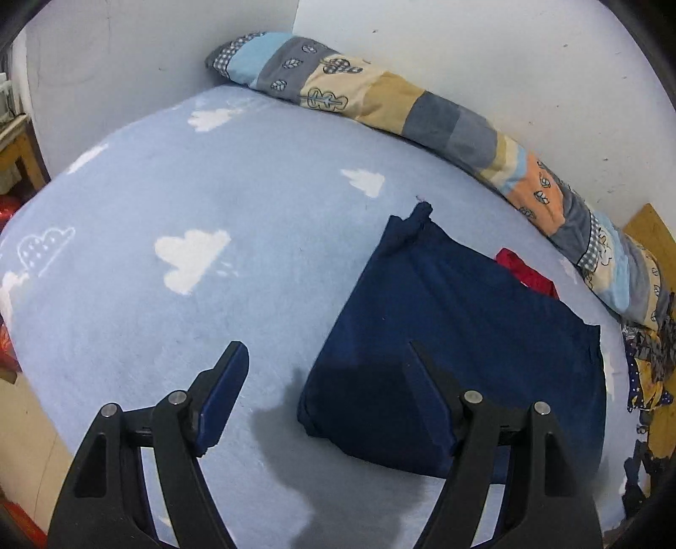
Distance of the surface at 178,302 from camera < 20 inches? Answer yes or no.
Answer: Yes.
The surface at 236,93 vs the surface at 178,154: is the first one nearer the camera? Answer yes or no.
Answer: No.
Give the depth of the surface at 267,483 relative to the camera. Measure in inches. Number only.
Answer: 6.2
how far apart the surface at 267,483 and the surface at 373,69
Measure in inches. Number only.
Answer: 31.0
